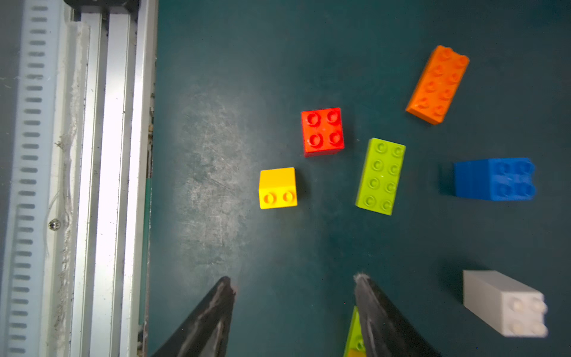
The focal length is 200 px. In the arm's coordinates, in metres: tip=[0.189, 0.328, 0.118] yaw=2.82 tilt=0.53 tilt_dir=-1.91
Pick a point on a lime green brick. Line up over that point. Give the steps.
Lime green brick: at (385, 153)
Where the gripper would land: (291, 239)
Offset right in the picture ≈ 0.090 m
Offset up in the picture ≈ 0.079 m
Picture right, in the arm's axes = (cos(yaw), sin(yaw)) = (cos(2.82), sin(2.82)) = (-0.949, 0.316)
Picture up, in the arm's axes = (-sin(yaw), cos(yaw)) = (-0.316, -0.949)
Move = offset right · picture right + offset up · picture up = 0.090 · (-0.949, 0.316) + 0.079 · (-0.316, -0.949) = (-0.110, -0.047) m
Target = tip + move = (0.189, 0.328) + (-0.110, -0.047) = (0.079, 0.281) m
Length of the move = √((-0.110)² + (-0.047)²) = 0.120 m
Already lined up (within 0.02 m)? 0.120 ≥ 0.02, so no
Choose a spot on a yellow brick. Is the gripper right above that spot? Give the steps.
Yellow brick: at (278, 192)
Where the gripper would land: (291, 239)
Offset right in the picture ≈ -0.012 m
Offset up in the picture ≈ 0.042 m
Picture right, in the arm's axes = (cos(yaw), sin(yaw)) = (cos(2.82), sin(2.82)) = (-0.949, 0.316)
Picture up, in the arm's axes = (-sin(yaw), cos(yaw)) = (-0.316, -0.949)
Move = offset right · picture right + offset up · picture up = -0.012 · (-0.949, 0.316) + 0.042 · (-0.316, -0.949) = (-0.002, -0.044) m
Target = tip + move = (0.189, 0.328) + (-0.002, -0.044) = (0.187, 0.284) m
Length of the move = √((-0.002)² + (-0.044)²) = 0.044 m
Lined up (within 0.02 m)? 0.044 ≥ 0.02, so no
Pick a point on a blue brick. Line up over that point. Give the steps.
Blue brick: at (492, 179)
Where the gripper would land: (291, 239)
Offset right in the picture ≈ 0.160 m
Offset up in the picture ≈ 0.054 m
Picture right, in the arm's axes = (cos(yaw), sin(yaw)) = (cos(2.82), sin(2.82)) = (-0.949, 0.316)
Picture up, in the arm's axes = (-sin(yaw), cos(yaw)) = (-0.316, -0.949)
Move = offset right · picture right + offset up · picture up = 0.160 · (-0.949, 0.316) + 0.054 · (-0.316, -0.949) = (-0.169, -0.001) m
Target = tip + move = (0.189, 0.328) + (-0.169, -0.001) = (0.020, 0.327) m
Length of the move = √((-0.169)² + (-0.001)²) = 0.169 m
Already lined up (within 0.02 m)? 0.169 ≥ 0.02, so no
